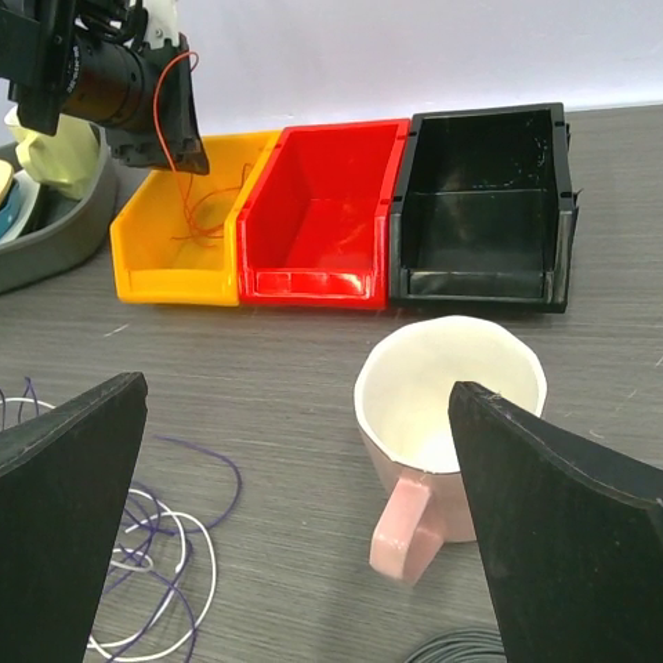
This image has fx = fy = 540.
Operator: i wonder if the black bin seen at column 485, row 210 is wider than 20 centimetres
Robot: no
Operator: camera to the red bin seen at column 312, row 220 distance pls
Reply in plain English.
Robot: The image puts the red bin seen at column 312, row 220 at a depth of 52.9 centimetres.
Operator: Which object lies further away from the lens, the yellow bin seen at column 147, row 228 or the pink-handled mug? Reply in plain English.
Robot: For the yellow bin seen at column 147, row 228 versus the pink-handled mug, the deeper object is the yellow bin.
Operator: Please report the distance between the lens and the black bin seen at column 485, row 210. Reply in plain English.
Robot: The black bin seen at column 485, row 210 lies at roughly 47.9 centimetres from the camera.
